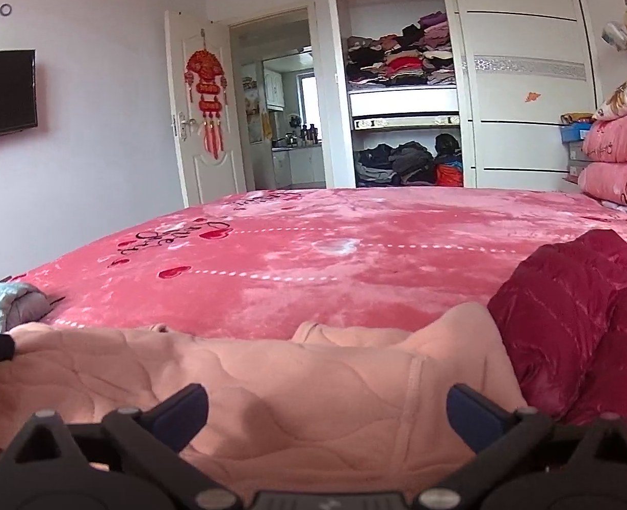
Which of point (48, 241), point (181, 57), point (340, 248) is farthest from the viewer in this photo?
point (181, 57)

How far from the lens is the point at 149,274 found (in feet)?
1.77

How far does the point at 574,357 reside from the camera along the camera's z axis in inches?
6.84

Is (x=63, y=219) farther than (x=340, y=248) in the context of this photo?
Yes

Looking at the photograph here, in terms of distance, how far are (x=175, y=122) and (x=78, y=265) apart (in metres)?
1.86

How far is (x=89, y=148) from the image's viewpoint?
66.87 inches

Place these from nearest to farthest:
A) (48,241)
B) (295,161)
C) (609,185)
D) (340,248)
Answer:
(340,248) → (609,185) → (48,241) → (295,161)

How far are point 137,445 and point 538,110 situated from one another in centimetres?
231.4

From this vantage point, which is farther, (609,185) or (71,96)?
(71,96)

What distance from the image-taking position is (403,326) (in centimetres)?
30.9

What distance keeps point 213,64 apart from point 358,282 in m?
2.69

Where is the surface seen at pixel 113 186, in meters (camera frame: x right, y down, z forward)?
(-1.095, -0.398, 1.873)

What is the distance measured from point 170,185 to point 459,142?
5.993 ft

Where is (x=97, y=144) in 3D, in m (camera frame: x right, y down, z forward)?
(-1.152, -0.619, 1.749)

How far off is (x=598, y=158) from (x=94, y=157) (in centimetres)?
222.0

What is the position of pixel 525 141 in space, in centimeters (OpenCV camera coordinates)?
(118.1, -67.6, 185.5)

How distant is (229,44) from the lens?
2686mm

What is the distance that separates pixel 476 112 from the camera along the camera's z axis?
191.1 cm

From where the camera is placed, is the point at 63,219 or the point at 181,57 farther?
the point at 181,57

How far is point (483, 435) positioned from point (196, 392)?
0.291ft

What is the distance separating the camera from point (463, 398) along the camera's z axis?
4.15 inches

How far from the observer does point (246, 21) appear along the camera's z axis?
102.83 inches

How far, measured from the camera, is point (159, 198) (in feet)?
7.29
